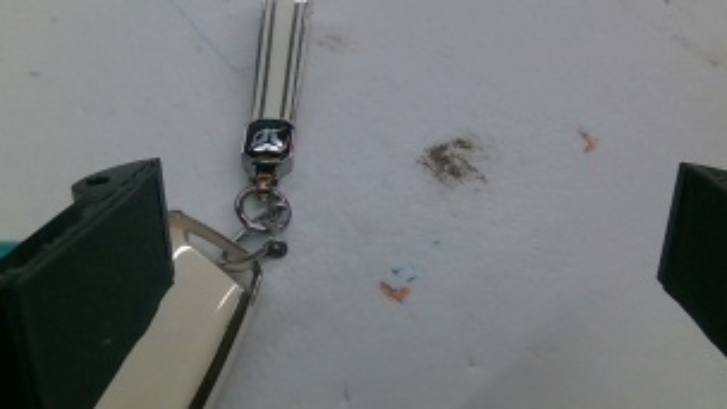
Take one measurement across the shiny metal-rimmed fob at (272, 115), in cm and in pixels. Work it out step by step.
Real size ≈ 1.5 cm
Edge pixels: (251, 113), (294, 117)
Apparent size = √((294 − 251)² + (117 − 113)²) = 43 px
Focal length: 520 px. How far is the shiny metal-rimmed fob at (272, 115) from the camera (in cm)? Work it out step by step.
Distance = focal length × real size ÷ apparent size = 520 × 1.5 ÷ 43 = 18.1 cm
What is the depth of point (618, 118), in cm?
20.7
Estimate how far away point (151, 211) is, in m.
0.088
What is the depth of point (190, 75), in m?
0.196
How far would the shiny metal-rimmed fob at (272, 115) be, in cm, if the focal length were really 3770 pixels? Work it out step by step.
Distance = focal length × real size ÷ apparent size = 3770 × 1.5 ÷ 43 = 131.5 cm
